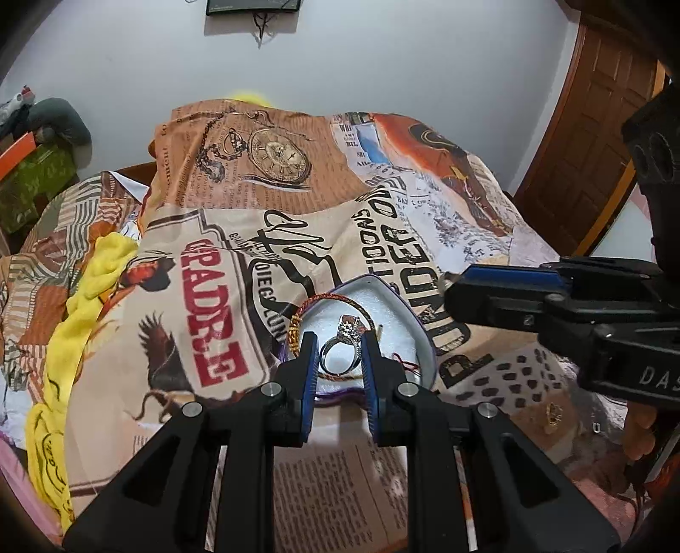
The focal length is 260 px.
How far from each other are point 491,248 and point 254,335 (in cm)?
25.3

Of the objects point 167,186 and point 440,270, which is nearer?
point 440,270

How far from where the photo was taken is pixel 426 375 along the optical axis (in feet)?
0.524

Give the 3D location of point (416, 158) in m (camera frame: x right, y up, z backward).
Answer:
(0.178, 0.274, -0.558)

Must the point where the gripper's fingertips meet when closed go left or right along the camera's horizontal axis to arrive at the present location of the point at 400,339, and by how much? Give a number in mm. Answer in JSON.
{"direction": "right", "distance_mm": 42}

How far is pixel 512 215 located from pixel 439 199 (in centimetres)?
24.5

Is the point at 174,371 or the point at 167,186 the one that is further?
the point at 167,186

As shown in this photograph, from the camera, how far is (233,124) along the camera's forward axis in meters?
0.374

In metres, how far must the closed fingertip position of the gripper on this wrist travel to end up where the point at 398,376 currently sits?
0.047

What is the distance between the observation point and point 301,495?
110 millimetres

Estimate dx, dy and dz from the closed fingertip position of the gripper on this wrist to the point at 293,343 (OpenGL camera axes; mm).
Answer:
(-28, -6, -18)

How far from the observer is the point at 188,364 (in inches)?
5.83

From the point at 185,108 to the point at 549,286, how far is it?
0.671 meters

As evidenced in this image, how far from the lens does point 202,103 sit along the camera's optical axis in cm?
43.5

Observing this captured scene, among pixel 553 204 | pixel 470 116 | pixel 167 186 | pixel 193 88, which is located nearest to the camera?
pixel 167 186

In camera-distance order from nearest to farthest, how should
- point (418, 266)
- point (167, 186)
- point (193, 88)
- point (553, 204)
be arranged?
1. point (418, 266)
2. point (167, 186)
3. point (193, 88)
4. point (553, 204)

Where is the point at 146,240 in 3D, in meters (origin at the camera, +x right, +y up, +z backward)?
(-0.266, 0.047, -0.283)

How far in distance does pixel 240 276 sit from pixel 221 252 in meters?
0.037

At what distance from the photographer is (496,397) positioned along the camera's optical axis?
13.7 cm

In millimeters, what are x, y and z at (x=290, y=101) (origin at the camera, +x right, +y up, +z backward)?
(-241, 833, -1041)

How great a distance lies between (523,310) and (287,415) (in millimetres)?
88

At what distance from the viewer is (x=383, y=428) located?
67 millimetres

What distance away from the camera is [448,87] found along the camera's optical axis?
1.116 metres

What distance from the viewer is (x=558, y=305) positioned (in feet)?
0.216

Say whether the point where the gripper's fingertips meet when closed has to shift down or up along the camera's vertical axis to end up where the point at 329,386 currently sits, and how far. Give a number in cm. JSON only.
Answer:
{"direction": "down", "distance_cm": 3.2}

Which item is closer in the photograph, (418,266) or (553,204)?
(418,266)

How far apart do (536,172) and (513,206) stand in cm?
164.4
